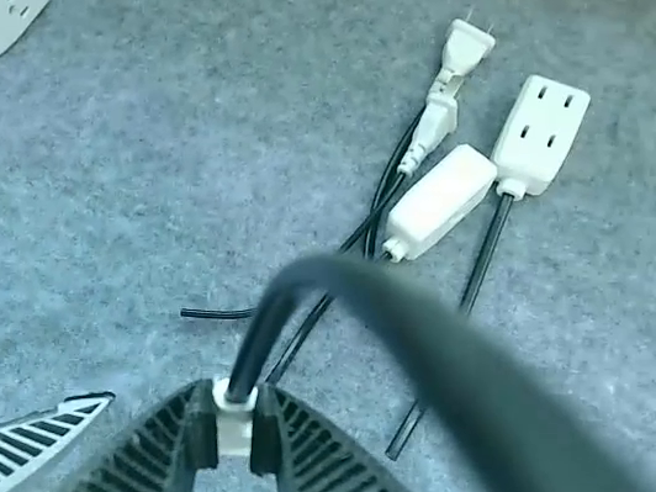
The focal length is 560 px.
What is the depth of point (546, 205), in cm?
25.9
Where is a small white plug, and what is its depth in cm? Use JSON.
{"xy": [234, 427], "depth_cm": 12.2}
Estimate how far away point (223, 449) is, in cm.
12.4
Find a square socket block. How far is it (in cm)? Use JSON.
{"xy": [538, 136], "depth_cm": 24.8}
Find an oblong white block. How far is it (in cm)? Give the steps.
Position in the image: (440, 200)
Opposite edges: (383, 252), (485, 158)
Size in pixels = sqrt((485 - 383)^2 + (252 - 158)^2) = 139 px
Physical size: about 5.8 cm
Depth = focal length * physical size / size in pixels = 560 * 5.8 / 139 = 23.4 cm
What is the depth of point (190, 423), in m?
0.110
